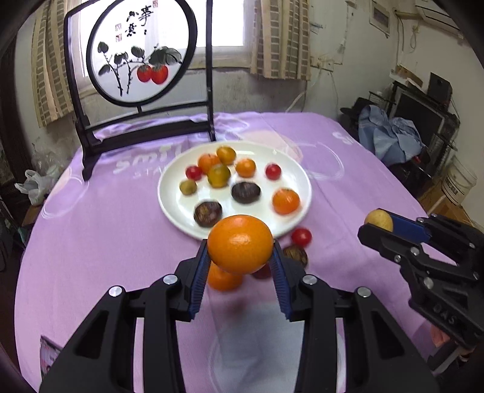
Q1. To keep the small yellow fruit @ (378,217) in view, which half of the photo should you cover, the left or right?
A1. left

Q2. If the camera photo were rotated 180 degrees, which side of the dark red fruit @ (301,236) would the dark wrinkled fruit @ (207,213) appear on: right or left?
A2. right

Q3. In a nearest-first ordering of the dark wrinkled fruit @ (207,213) and the small yellow fruit @ (378,217) by distance from the camera, would placing the small yellow fruit @ (378,217) second be correct or wrong?
A3. wrong

Q4. If the small yellow fruit @ (378,217) got shoved away from the dark red fruit @ (301,236), would it move to the right from the camera's view?
A4. yes

Q5. If someone denied that the dark wrinkled fruit @ (207,213) is nearer the camera than the small yellow fruit @ (378,217), would they be wrong or right?
A5. right

